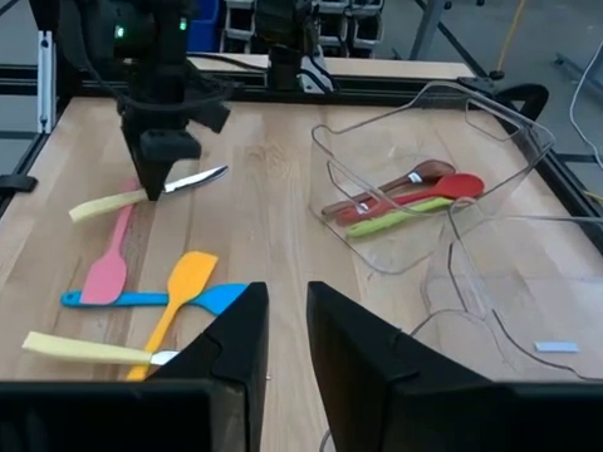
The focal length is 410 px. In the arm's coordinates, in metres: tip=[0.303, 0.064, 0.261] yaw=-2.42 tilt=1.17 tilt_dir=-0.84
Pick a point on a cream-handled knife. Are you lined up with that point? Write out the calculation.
Cream-handled knife: pixel (58, 347)
Spot straight below the gripper: below the image
Gap right in the image ≈ -0.176 m
Gap up in the image ≈ 0.118 m
Image right, in the arm's axes = (cos(yaw), sin(yaw)) = (cos(-2.42), sin(-2.42)) = (-0.751, -0.661)
Image up, in the arm's axes = (-sin(yaw), cos(yaw)) = (0.661, -0.751)
Move = gap right * image right + gap up * image up = -0.176 * (-0.751, -0.661) + 0.118 * (0.661, -0.751) = (0.210, 0.028) m
Goal = tip + move = (0.303, 0.064) + (0.210, 0.028) = (0.513, 0.092) m
Distance to move = sqrt(0.210^2 + 0.028^2) = 0.212 m
Lined up (within 0.02 m)? 0.212 >= 0.02, so no
